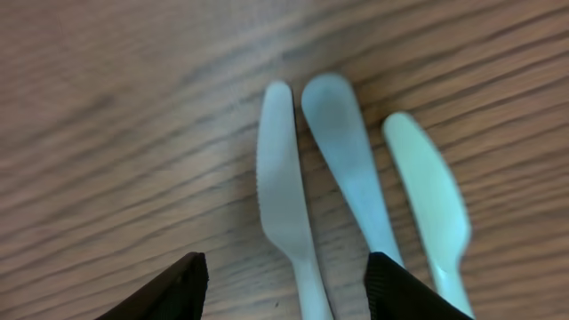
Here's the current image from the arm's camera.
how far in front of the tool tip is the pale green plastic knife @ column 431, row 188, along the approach 4.4 centimetres
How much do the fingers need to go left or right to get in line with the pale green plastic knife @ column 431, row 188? 6.9 centimetres to the right
